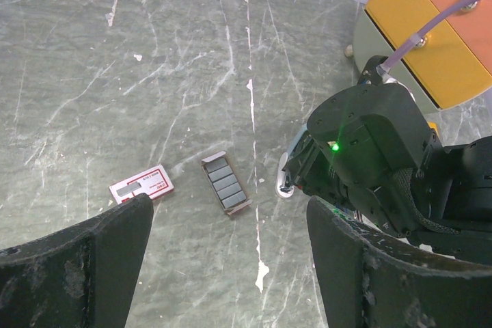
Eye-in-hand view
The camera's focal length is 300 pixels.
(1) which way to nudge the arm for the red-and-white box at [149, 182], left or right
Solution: left
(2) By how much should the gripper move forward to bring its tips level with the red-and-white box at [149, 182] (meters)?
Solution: 0.133 m
